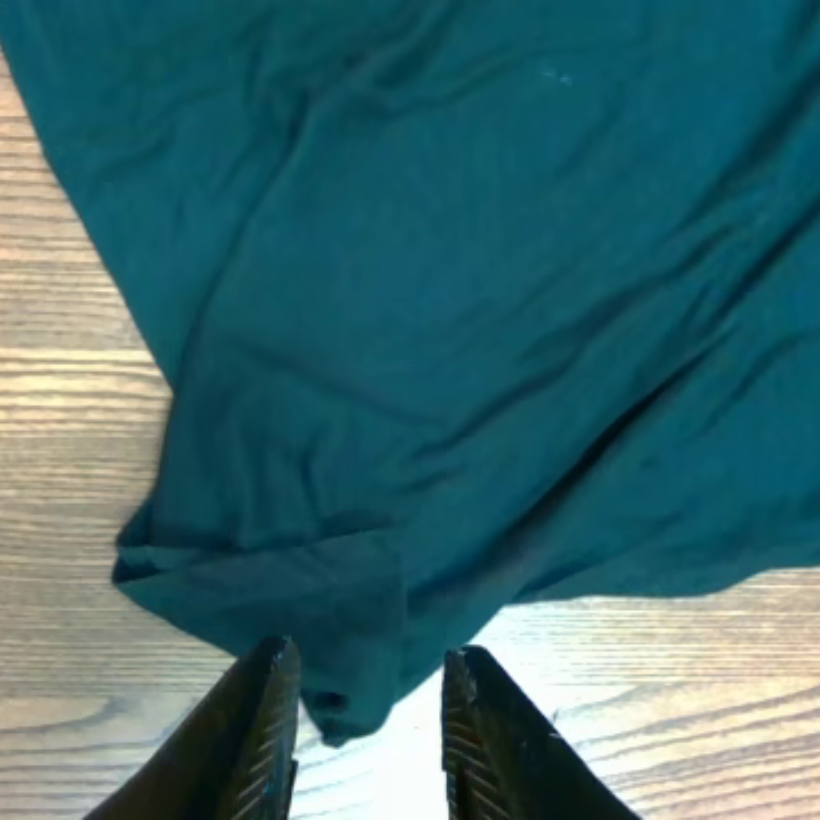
What's the along-axis gap between the gripper tips and the cloth at [609, 281] in inches?
=> 11.1 inches
Would you say the cloth at [609, 281] is left or right of the gripper?
=> Right
